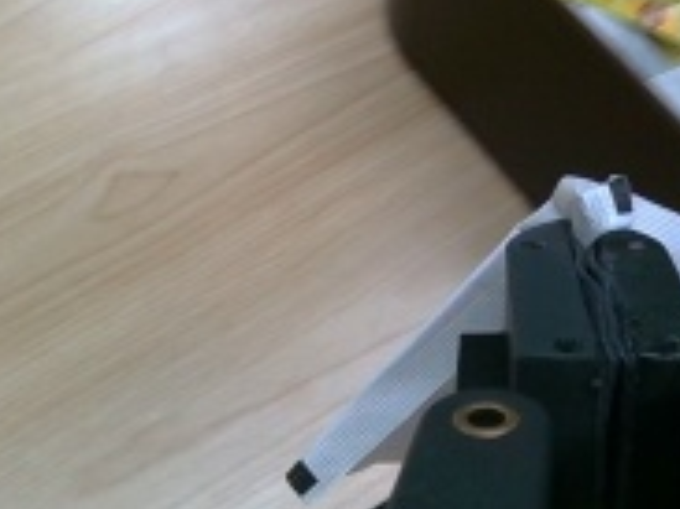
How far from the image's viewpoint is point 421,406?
128 mm

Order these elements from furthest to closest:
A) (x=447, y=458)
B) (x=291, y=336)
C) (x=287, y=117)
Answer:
(x=287, y=117)
(x=291, y=336)
(x=447, y=458)

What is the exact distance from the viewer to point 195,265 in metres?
0.196

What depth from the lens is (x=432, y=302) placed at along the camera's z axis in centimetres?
18.9

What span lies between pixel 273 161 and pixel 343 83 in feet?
0.102

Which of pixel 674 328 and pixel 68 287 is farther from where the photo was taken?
pixel 68 287

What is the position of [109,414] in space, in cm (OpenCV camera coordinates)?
(-4.6, 3.3, 17.9)

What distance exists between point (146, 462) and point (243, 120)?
0.088 metres

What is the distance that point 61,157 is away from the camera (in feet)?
0.694

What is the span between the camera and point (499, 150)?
0.200m

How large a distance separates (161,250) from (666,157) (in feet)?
0.381

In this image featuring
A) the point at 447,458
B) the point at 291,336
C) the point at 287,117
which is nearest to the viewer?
the point at 447,458

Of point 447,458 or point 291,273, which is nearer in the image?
point 447,458

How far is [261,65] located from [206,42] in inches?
0.66

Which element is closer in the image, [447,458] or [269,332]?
[447,458]

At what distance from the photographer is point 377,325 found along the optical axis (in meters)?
0.187

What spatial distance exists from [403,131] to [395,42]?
0.095 feet

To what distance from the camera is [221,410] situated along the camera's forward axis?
0.178 meters

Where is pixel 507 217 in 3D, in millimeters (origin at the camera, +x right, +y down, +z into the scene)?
(42, -9, 200)

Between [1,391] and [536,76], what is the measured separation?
0.424 feet

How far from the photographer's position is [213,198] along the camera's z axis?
205 millimetres

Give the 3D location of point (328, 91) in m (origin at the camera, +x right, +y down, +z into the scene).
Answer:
(-0.002, -0.044, 0.221)

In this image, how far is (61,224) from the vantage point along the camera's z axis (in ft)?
0.663
